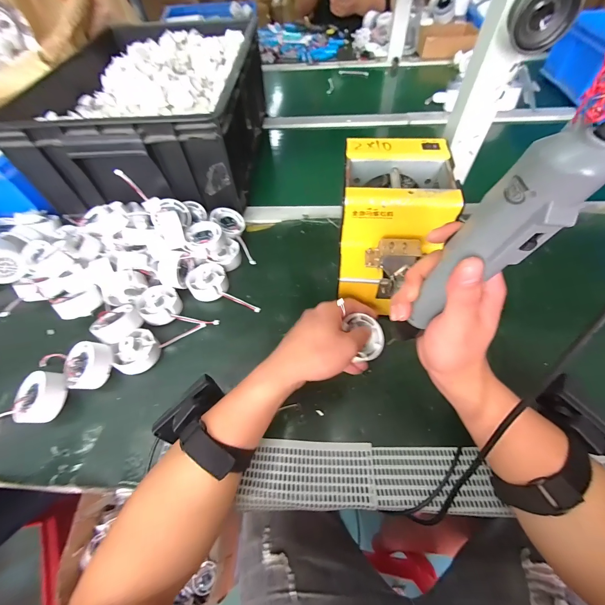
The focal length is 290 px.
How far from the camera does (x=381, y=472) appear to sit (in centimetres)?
29.5

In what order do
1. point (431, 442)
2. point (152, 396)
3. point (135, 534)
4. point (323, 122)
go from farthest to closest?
point (323, 122)
point (152, 396)
point (431, 442)
point (135, 534)

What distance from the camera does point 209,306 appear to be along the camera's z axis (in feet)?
1.435

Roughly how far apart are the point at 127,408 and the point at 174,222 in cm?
25.4

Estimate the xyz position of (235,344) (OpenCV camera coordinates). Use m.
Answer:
(-0.089, 0.056, 0.392)

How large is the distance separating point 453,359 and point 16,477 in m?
0.458

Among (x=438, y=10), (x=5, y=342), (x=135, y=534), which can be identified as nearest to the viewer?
(x=135, y=534)

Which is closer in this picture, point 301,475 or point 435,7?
point 301,475

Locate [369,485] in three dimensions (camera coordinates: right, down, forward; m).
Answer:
(0.066, 0.181, 0.289)

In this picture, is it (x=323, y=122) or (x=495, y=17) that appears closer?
(x=495, y=17)

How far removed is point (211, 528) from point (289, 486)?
0.254ft

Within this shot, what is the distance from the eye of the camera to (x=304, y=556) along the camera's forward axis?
417 mm

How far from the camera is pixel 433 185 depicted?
1.232 ft

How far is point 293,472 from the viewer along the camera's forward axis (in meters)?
0.297

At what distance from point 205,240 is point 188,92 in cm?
28.9

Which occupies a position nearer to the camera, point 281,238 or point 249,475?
point 249,475

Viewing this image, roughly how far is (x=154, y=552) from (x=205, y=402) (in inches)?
4.61

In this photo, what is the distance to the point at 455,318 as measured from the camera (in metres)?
0.203

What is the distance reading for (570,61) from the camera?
70.1 centimetres

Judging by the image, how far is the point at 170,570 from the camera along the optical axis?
0.235 metres

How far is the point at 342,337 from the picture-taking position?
283mm

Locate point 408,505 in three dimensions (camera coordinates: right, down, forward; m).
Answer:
(0.101, 0.193, 0.278)

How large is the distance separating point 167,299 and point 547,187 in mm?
415
